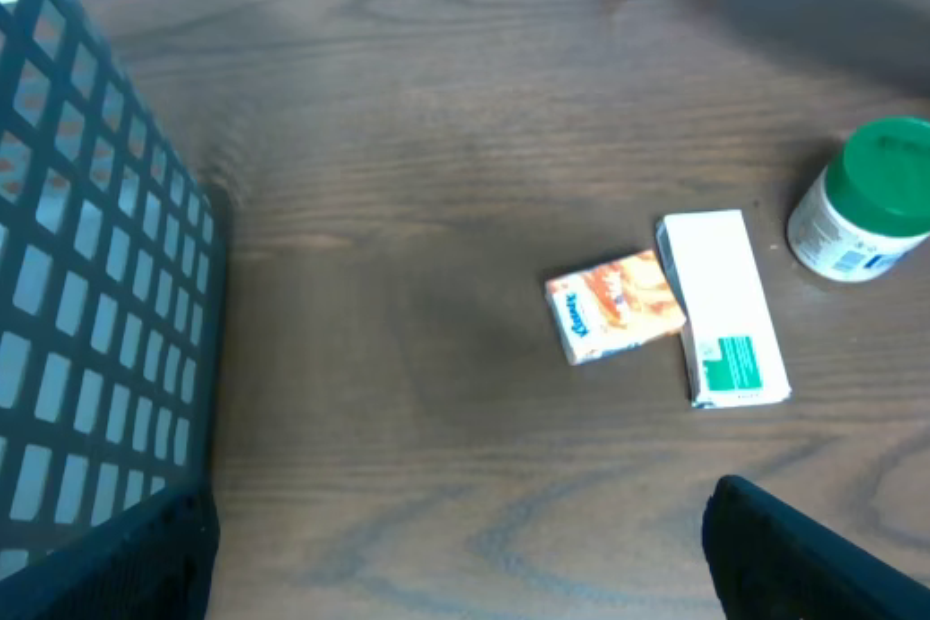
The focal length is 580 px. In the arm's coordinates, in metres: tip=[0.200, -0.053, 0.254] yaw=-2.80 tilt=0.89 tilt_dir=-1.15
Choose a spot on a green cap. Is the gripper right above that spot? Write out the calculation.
Green cap: at (904, 176)
Where the gripper would land: (502, 551)
Offset right in the picture ~ 0.224 m
Offset up in the picture ~ 0.185 m
Picture right, in the arm's axes = (cos(yaw), sin(yaw)) = (cos(-2.80), sin(-2.80)) = (-0.942, -0.335)
Picture up, in the arm's axes = (-sin(yaw), cos(yaw)) = (0.335, -0.942)
Move = offset right * picture right + offset up * picture up = 0.224 * (-0.942, -0.335) + 0.185 * (0.335, -0.942) = (-0.149, -0.249) m
Target = tip + move = (0.200, -0.053) + (-0.149, -0.249) = (0.051, -0.302) m
Distance to move = sqrt((-0.149)**2 + (-0.249)**2) = 0.290 m
Lined up (within 0.02 m)? 0.290 >= 0.02, so no
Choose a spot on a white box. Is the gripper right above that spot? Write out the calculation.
White box: at (735, 366)
Where the gripper would land: (502, 551)
Offset right in the picture ~ 0.140 m
Offset up in the picture ~ 0.100 m
Picture right, in the arm's axes = (cos(yaw), sin(yaw)) = (cos(-2.80), sin(-2.80)) = (-0.942, -0.335)
Picture up, in the arm's axes = (-sin(yaw), cos(yaw)) = (0.335, -0.942)
Move = offset right * picture right + offset up * picture up = 0.140 * (-0.942, -0.335) + 0.100 * (0.335, -0.942) = (-0.098, -0.141) m
Target = tip + move = (0.200, -0.053) + (-0.098, -0.141) = (0.102, -0.194) m
Distance to move = sqrt((-0.098)**2 + (-0.141)**2) = 0.172 m
Lined up (within 0.02 m)? 0.172 >= 0.02, so no
